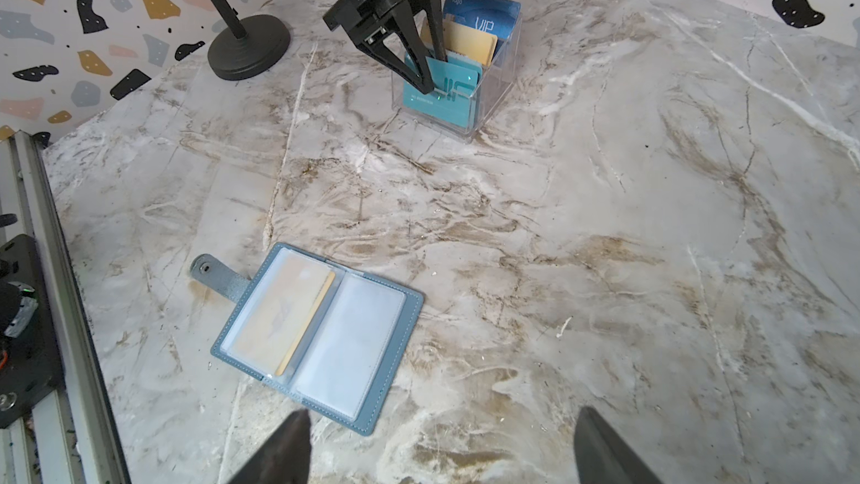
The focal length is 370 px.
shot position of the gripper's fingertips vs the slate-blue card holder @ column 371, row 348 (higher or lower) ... lower
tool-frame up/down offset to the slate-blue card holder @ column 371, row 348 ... down 12.8cm
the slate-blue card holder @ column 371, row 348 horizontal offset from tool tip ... left 5.3cm
